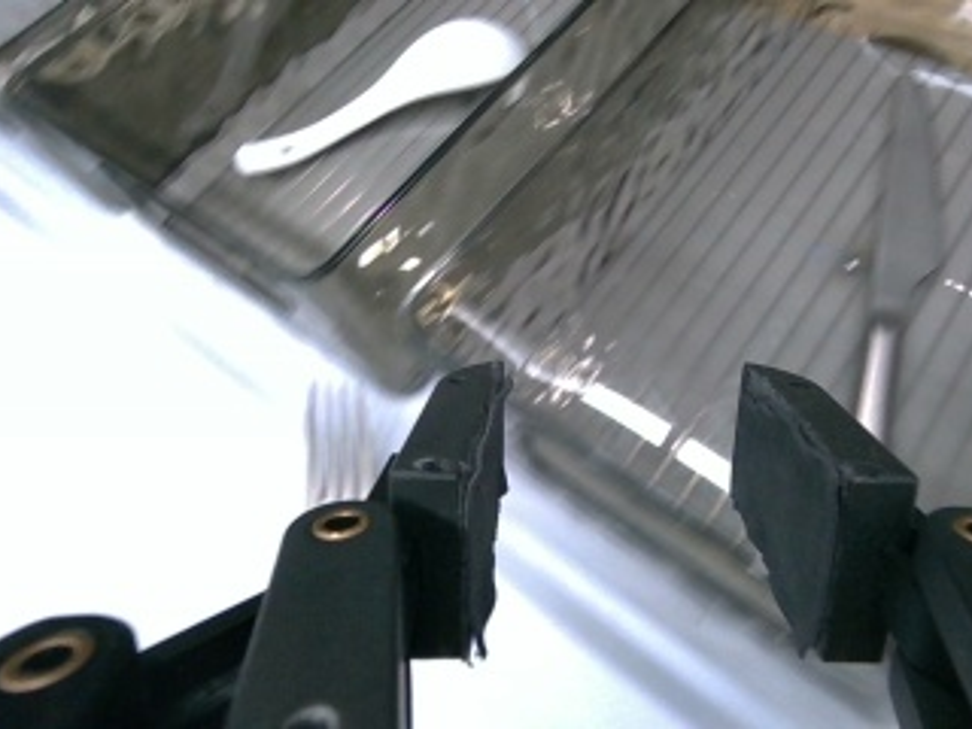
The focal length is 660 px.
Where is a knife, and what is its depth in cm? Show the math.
Pixel: (912, 244)
Opposite edges: (872, 256), (938, 262)
Size in pixels = sqrt((938 - 872)^2 + (262 - 256)^2) = 66 px
True size ≈ 2.2 cm
Distance = focal length * true size / size in pixels = 660 * 2.2 / 66 = 22.0 cm
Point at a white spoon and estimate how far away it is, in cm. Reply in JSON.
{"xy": [469, 53], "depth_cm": 29.0}
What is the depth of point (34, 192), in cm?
30.6
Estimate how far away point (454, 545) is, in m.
0.071
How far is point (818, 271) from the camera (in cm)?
23.4
